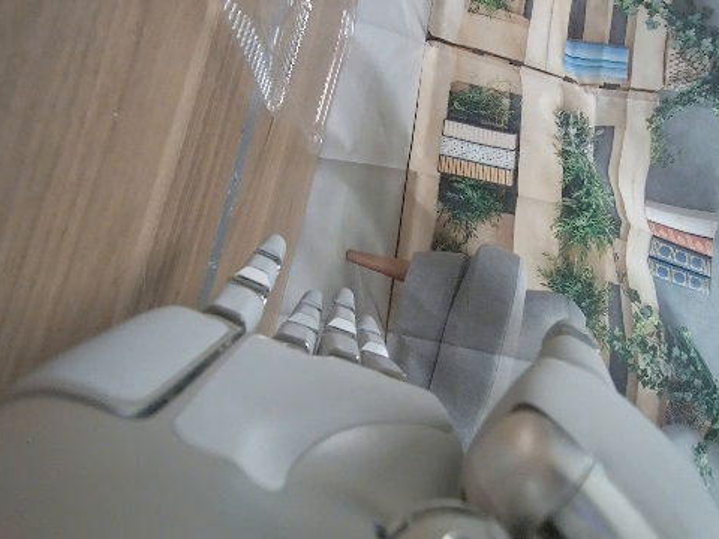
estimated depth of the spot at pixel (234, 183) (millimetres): 276
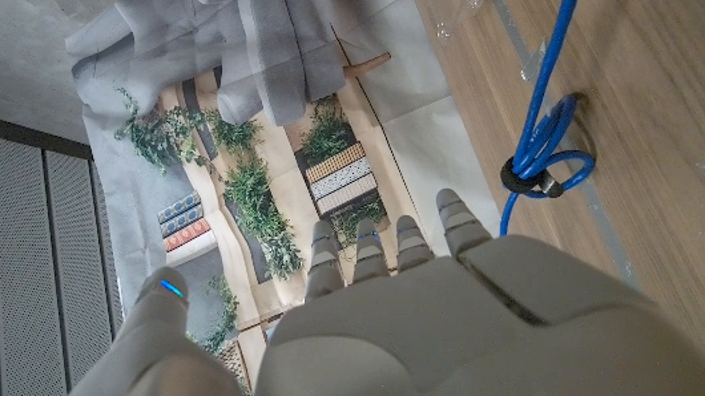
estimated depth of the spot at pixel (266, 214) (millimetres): 631
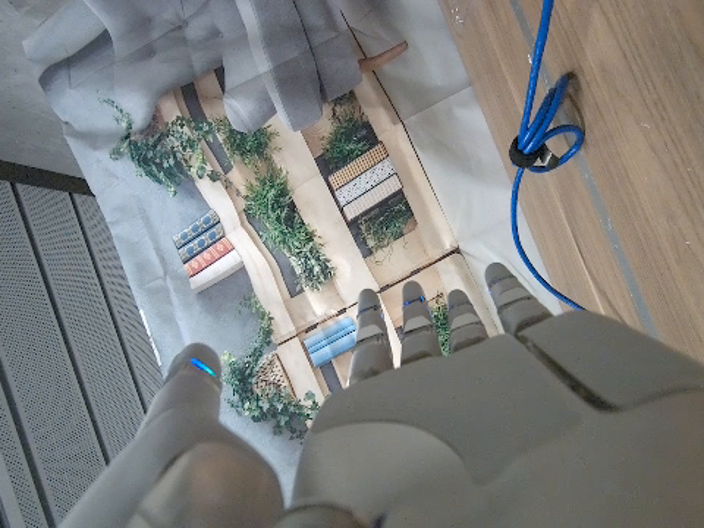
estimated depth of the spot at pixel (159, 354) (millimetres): 806
